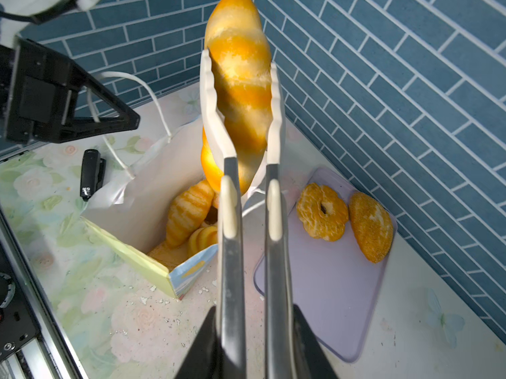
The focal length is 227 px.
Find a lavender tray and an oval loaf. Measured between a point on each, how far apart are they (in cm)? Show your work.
Lavender tray: at (334, 290), depth ≈ 52.8 cm
Oval loaf: at (369, 226), depth ≈ 54.6 cm
Difference across the image ≈ 16.4 cm
Depth difference = 54.6 − 52.8 = 1.8 cm
Distance = √(difference across the image² + depth difference²) = √(16.4² + 1.8²) = 16.5 cm
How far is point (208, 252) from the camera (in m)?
0.254
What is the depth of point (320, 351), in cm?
6.9
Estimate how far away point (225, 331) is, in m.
0.068
